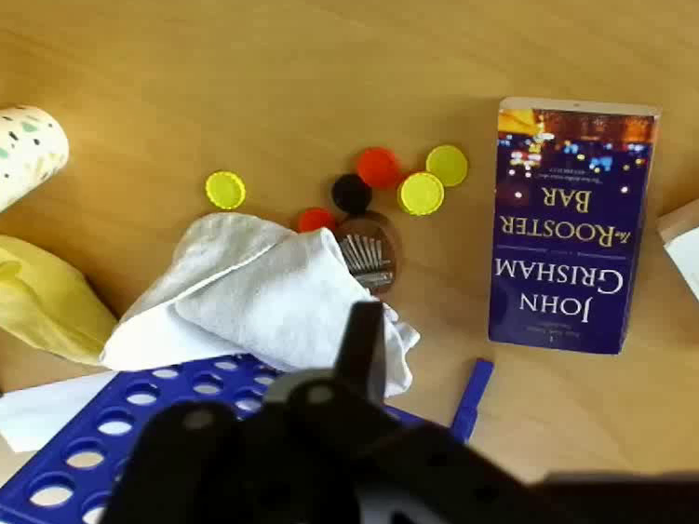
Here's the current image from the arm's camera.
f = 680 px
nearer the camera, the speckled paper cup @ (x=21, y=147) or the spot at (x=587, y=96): the spot at (x=587, y=96)
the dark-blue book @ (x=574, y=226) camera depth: 47.2cm
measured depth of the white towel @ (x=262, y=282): 52.2cm
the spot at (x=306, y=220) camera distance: 56.6cm
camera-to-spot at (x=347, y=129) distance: 52.5cm
